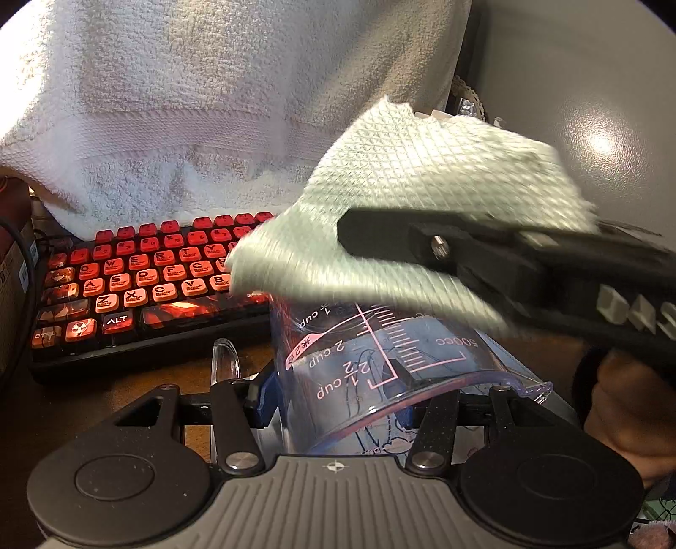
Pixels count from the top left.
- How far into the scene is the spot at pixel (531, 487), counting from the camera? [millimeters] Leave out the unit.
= 43
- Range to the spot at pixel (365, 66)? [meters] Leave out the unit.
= 0.285
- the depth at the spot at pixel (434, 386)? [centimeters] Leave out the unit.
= 8.3
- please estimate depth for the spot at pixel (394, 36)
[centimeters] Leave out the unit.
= 27.4
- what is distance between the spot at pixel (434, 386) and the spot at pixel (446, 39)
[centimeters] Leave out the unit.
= 43.0
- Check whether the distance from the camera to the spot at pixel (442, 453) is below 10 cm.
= Yes.
